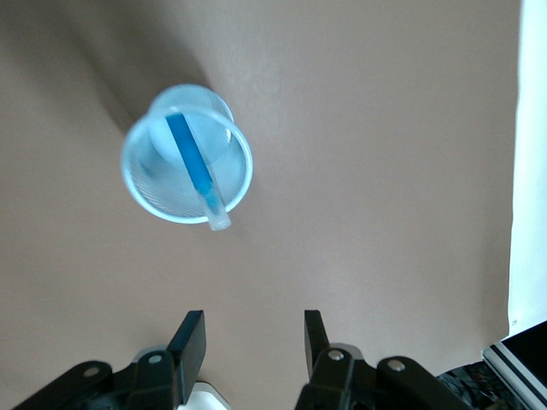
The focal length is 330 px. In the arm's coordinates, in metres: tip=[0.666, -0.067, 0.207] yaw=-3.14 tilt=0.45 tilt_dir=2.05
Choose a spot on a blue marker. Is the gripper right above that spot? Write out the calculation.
Blue marker: pixel (192, 165)
Spot straight below the gripper: (231, 228)
Gap right in the picture ≈ -0.022 m
Gap up in the picture ≈ 0.038 m
Picture right, in the arm's axes = (cos(yaw), sin(yaw)) = (cos(-3.14), sin(-3.14)) = (-1.000, -0.002)
Picture up, in the arm's axes = (-sin(yaw), cos(yaw)) = (0.002, -1.000)
Move = gap right × picture right + gap up × picture up = -0.022 × (-1.000, -0.002) + 0.038 × (0.002, -1.000) = (0.022, -0.038) m
Target = tip + move = (0.666, -0.067) + (0.022, -0.038) = (0.688, -0.105) m
Length of the move = √(0.022² + (-0.038)²) = 0.044 m
Lined up (within 0.02 m)? 0.044 ≥ 0.02, so no
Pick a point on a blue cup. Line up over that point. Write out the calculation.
Blue cup: pixel (146, 175)
Spot straight below the gripper: (231, 228)
Gap right in the picture ≈ -0.058 m
Gap up in the picture ≈ 0.029 m
Picture right, in the arm's axes = (cos(yaw), sin(yaw)) = (cos(-3.14), sin(-3.14)) = (-1.000, -0.002)
Picture up, in the arm's axes = (-sin(yaw), cos(yaw)) = (0.002, -1.000)
Move = gap right × picture right + gap up × picture up = -0.058 × (-1.000, -0.002) + 0.029 × (0.002, -1.000) = (0.058, -0.029) m
Target = tip + move = (0.666, -0.067) + (0.058, -0.029) = (0.724, -0.096) m
Length of the move = √(0.058² + (-0.029)²) = 0.065 m
Lined up to begin with (within 0.02 m)? 0.065 ≥ 0.02, so no
